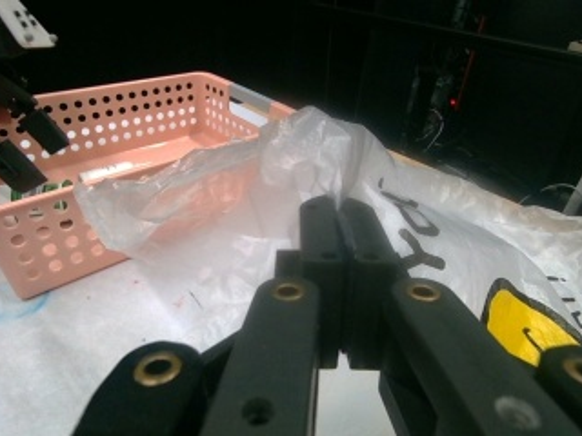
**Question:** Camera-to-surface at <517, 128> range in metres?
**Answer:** 1.64

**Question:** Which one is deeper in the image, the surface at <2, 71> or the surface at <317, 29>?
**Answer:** surface at <317, 29>

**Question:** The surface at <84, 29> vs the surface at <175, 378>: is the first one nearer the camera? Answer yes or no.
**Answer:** no

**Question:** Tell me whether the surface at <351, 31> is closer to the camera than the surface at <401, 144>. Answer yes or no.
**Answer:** yes

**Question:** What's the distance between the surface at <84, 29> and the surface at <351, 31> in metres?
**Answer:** 0.97

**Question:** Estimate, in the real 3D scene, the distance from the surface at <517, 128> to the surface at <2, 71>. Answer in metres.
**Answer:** 1.79

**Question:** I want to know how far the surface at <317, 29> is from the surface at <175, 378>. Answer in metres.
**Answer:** 1.53

